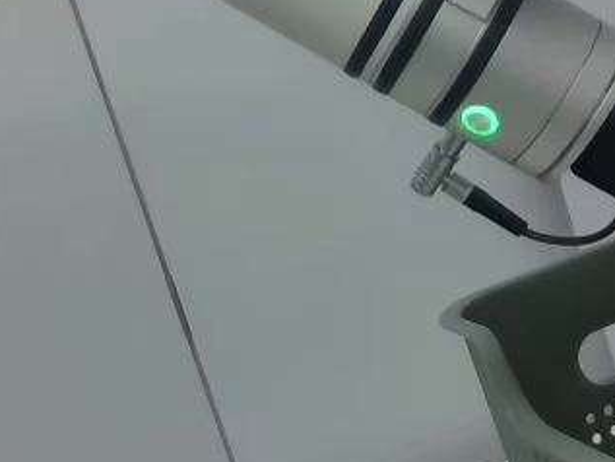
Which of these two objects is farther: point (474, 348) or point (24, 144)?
point (24, 144)

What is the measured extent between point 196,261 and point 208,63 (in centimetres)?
14.0

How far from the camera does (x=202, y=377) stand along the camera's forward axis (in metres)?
0.840

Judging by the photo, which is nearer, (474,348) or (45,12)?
(474,348)

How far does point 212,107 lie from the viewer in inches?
32.55

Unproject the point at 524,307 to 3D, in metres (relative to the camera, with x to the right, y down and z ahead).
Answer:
(0.102, 0.036, 0.562)

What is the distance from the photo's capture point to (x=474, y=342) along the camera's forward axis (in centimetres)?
47.8

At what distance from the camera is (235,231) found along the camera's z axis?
839 mm

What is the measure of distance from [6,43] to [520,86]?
461 millimetres

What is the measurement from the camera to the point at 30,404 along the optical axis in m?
0.803

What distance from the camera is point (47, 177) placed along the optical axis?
2.616 feet

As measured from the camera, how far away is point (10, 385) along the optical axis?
798 millimetres

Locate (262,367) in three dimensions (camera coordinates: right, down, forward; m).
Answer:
(-0.032, 0.100, 0.852)

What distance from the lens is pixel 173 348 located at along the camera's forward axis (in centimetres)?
83.2

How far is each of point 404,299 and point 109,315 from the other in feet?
0.721

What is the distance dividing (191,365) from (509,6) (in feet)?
1.563

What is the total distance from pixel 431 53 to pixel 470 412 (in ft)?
1.715

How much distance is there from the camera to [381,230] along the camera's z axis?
869 millimetres

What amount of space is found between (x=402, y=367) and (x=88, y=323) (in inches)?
9.35

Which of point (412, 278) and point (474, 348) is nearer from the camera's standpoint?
point (474, 348)

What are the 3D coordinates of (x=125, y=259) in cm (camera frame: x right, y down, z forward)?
(-12.8, 2.0, 81.7)
